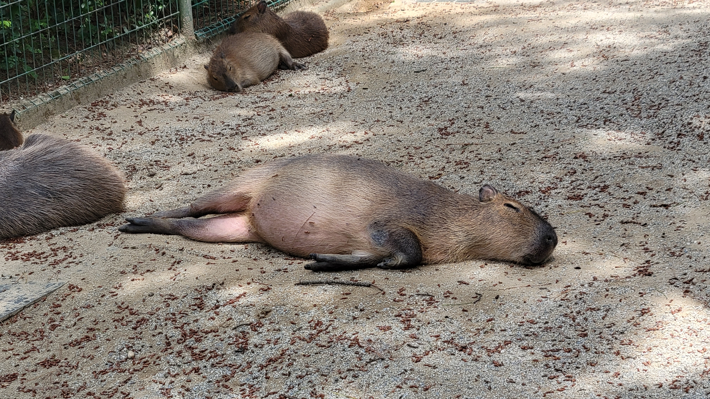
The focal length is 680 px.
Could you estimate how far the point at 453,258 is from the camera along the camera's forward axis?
3.65 m

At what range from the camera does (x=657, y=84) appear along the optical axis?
18.2 ft

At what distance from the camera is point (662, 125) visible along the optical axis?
492 centimetres

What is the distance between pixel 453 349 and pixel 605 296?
802 millimetres

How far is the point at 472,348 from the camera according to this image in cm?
279

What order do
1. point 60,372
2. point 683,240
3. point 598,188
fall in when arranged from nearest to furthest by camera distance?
1. point 60,372
2. point 683,240
3. point 598,188

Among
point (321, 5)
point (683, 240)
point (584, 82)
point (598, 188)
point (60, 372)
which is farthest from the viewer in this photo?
point (321, 5)

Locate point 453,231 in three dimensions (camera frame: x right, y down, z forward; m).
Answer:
(0.53, 0.17, 3.65)

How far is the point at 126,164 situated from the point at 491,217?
300 cm

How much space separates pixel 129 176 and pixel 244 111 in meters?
1.67

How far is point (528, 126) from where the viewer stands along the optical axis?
538cm

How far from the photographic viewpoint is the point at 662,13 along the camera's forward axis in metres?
7.27

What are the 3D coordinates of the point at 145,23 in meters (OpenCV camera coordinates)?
(-2.24, -1.88, 7.29)

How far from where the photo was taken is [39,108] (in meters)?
5.98

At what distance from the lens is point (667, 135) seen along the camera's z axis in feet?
15.7

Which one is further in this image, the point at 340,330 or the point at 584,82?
the point at 584,82

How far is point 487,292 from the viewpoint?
322 centimetres

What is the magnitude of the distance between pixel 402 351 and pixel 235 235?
1503 mm

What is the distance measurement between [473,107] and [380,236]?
2.73 meters

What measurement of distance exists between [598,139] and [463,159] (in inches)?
39.0

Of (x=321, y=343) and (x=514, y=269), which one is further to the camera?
(x=514, y=269)

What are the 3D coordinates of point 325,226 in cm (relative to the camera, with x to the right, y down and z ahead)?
(-16, 15, 369)

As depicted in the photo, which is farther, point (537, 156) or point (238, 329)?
point (537, 156)
